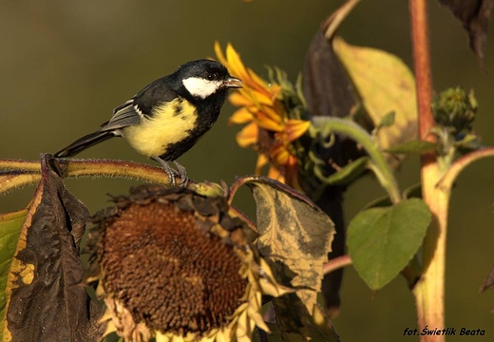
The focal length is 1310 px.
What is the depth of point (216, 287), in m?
0.656
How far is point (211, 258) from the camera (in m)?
0.655
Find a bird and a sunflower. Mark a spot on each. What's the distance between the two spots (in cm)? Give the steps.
Bird: pixel (166, 114), depth ≈ 97.6 cm
Sunflower: pixel (264, 120), depth ≈ 83.9 cm
Difference in the image plane ≈ 7.2 cm
Depth difference = 97.6 - 83.9 = 13.7 cm
Distance = √(difference in the image plane² + depth difference²) = √(7.2² + 13.7²) = 15.5 cm
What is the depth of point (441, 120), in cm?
75.6
